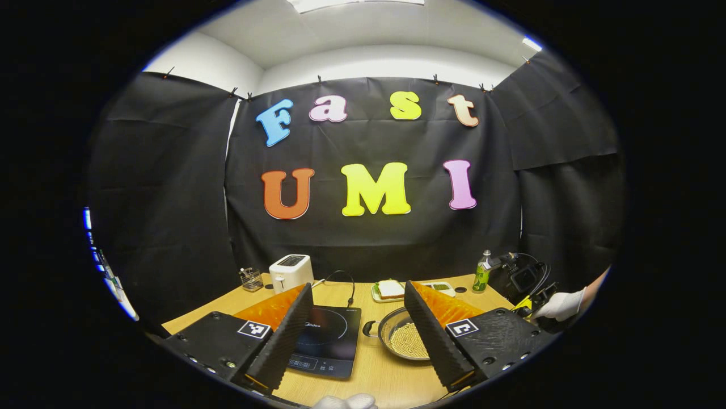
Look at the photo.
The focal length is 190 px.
Q: How far does the camera sit from the spot at column 255, row 108?
1. 159 centimetres 2. 92 centimetres
A: 2
Q: Estimate the camera's range to the spot at column 316, row 321.
1. 85 centimetres 2. 43 centimetres 3. 120 centimetres 4. 61 centimetres
A: 2
Q: Which one is closer to the lens, the spot at column 205, row 204 or the spot at column 412, row 101, in this image?
1. the spot at column 205, row 204 2. the spot at column 412, row 101
A: 1
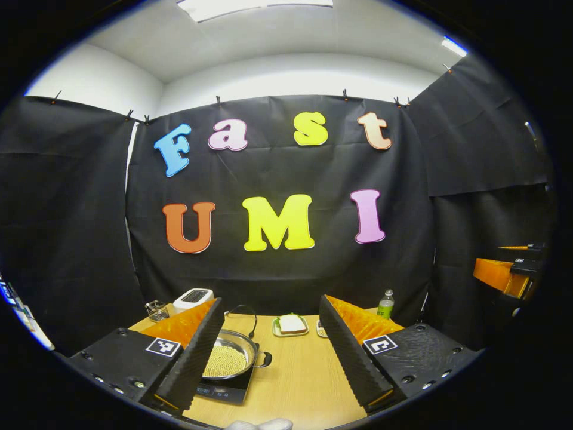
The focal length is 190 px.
Q: How far does the camera sit from the spot at column 188, row 157?
1. 142 centimetres 2. 93 centimetres 3. 217 centimetres
A: 2
Q: Estimate the camera's range to the spot at column 410, row 288.
1. 155 centimetres 2. 84 centimetres
A: 2
Q: Which one is closer to the lens, the spot at column 248, row 361 or the spot at column 369, row 128, in this image?
1. the spot at column 248, row 361 2. the spot at column 369, row 128
A: 1
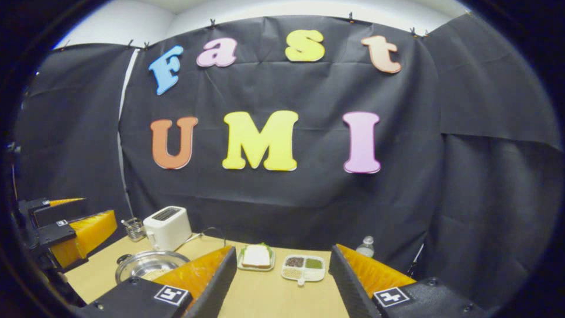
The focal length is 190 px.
Q: How far does the camera sit from the spot at column 202, row 96?
1. 86 centimetres 2. 159 centimetres
A: 1
Q: Estimate the camera's range to the spot at column 166, row 293.
1. 1 centimetre 2. 3 centimetres 3. 6 centimetres
A: 3
Q: Which one is closer to the lens, the spot at column 158, row 68 or the spot at column 334, row 289, in this image?
1. the spot at column 334, row 289 2. the spot at column 158, row 68
A: 1
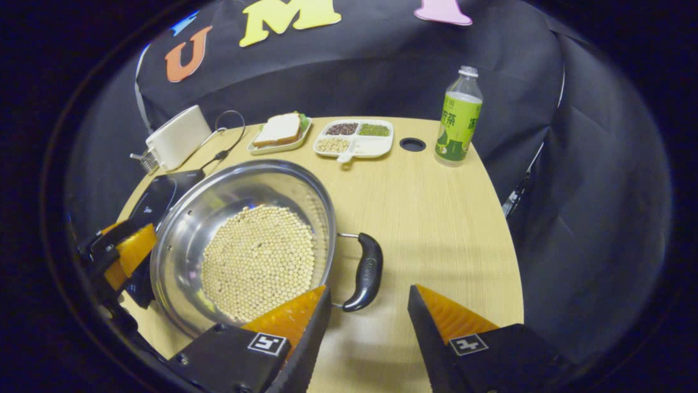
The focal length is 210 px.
Q: How far does the camera sit from the spot at column 397, row 166?
1. 17 centimetres 2. 8 centimetres 3. 4 centimetres 4. 35 centimetres
A: 4
Q: Estimate the camera's range to the spot at column 241, row 93.
1. 84 centimetres 2. 118 centimetres 3. 59 centimetres
A: 3
Q: Which one is closer to the lens, the spot at column 407, row 130 or the spot at column 514, row 223, in this image?
1. the spot at column 407, row 130 2. the spot at column 514, row 223
A: 1
